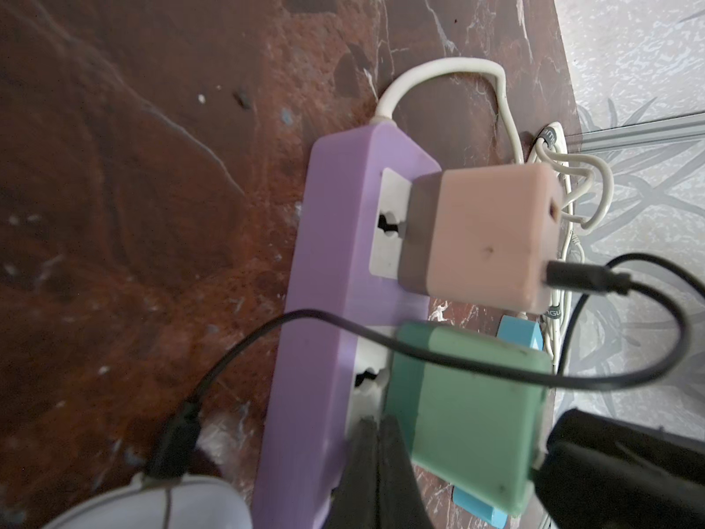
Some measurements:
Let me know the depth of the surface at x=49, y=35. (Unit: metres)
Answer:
About 0.067 metres from the camera.
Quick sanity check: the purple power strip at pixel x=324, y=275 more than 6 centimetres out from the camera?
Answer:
Yep.
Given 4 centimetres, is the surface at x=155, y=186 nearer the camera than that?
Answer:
Nope.
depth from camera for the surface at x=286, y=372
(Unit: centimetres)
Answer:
I'd say 10.4 centimetres.
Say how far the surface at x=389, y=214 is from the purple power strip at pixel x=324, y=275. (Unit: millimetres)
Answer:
Best guess: 29 millimetres.
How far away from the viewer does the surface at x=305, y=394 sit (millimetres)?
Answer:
I'd say 96 millimetres.
